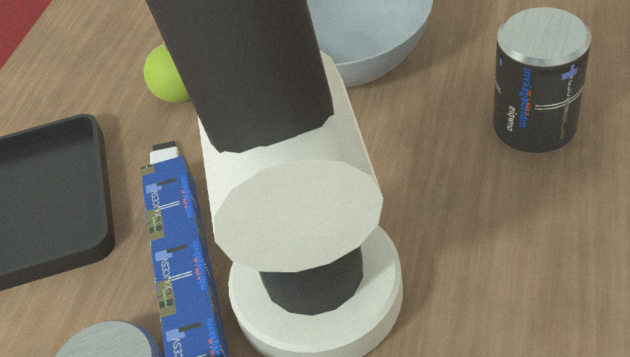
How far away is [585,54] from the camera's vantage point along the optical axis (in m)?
0.608

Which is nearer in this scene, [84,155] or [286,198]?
[286,198]

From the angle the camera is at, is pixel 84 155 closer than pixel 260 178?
No

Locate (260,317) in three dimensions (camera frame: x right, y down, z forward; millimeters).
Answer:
(-41, 103, 570)

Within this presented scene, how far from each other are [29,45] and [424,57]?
1.524 ft

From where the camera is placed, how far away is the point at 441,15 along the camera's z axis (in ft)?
2.722

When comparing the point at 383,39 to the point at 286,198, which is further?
the point at 383,39

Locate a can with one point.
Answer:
(539, 79)

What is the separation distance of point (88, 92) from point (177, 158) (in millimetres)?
199

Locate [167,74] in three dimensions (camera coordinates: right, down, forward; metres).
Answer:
(-0.146, -0.102, 0.753)

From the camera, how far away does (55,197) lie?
0.726m

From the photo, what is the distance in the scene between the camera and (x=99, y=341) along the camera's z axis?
22.66 inches

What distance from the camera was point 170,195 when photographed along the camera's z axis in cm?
66.0

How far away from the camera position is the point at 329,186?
0.437 m

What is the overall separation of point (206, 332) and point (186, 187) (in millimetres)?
148

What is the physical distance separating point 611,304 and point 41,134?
55.7 centimetres

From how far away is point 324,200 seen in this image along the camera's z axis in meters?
0.446

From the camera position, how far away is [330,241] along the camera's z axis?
1.559 ft
